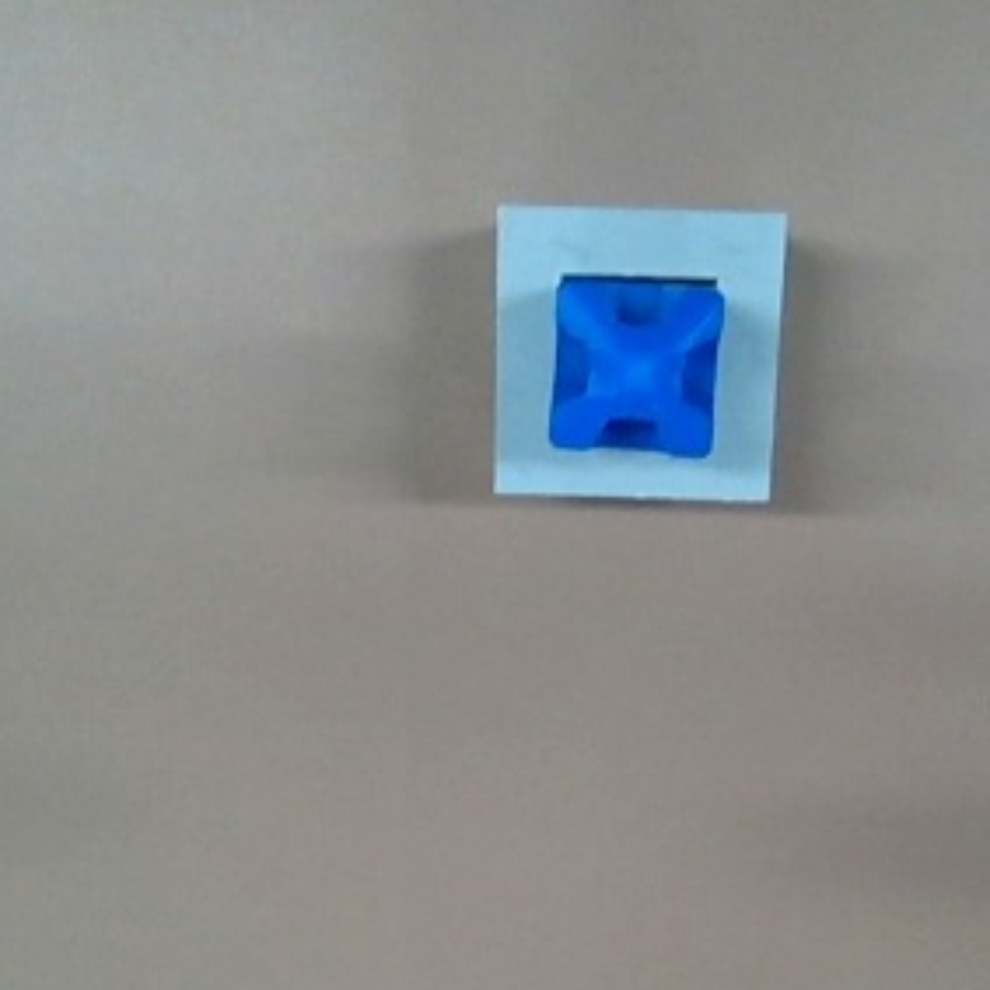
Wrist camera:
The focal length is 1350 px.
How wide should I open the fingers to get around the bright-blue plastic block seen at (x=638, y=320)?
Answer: 8.8cm.
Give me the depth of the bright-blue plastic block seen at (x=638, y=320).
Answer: 42.6cm.
